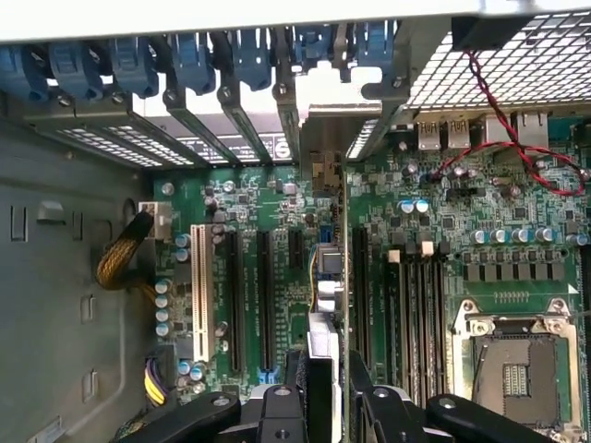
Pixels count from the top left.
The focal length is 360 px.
In terms of distance from the camera, does the surface at <555, 173> exceed the surface at <68, 149>? yes
In terms of distance from the camera, does the surface at <84, 78> exceed the surface at <499, 210>? no
In terms of distance from the camera, does the surface at <196, 234> exceed the surface at <365, 18>? yes
is the surface at <261, 34> closer than 50 millimetres to the camera no
